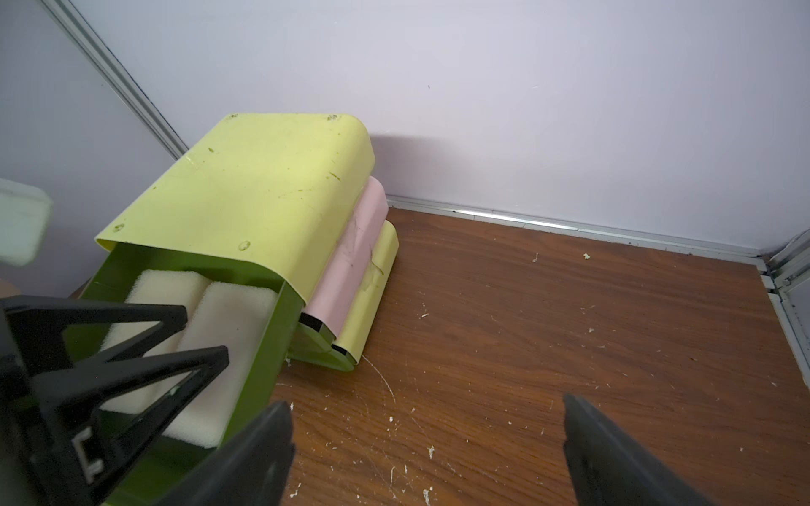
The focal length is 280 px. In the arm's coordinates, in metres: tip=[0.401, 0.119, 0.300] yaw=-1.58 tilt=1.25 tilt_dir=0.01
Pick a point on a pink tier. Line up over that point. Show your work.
Pink tier: at (364, 245)
Going straight down, the gripper lands: below the image
Gap right in the image ≈ -0.081 m
Gap up in the image ≈ 0.232 m
Image right, in the arm's axes = (cos(yaw), sin(yaw)) = (cos(-1.58), sin(-1.58)) = (-0.009, -1.000)
Image up, in the arm's axes = (-sin(yaw), cos(yaw)) = (1.000, -0.009)
Move = gap right × image right + gap up × image up = -0.081 × (-0.009, -1.000) + 0.232 × (1.000, -0.009) = (0.233, 0.079) m
Goal = tip + move = (0.401, 0.119) + (0.233, 0.079) = (0.634, 0.198) m
Distance to move = √(0.233² + 0.079²) = 0.246 m
Lined up already (within 0.02 m)? 0.246 ≥ 0.02, so no
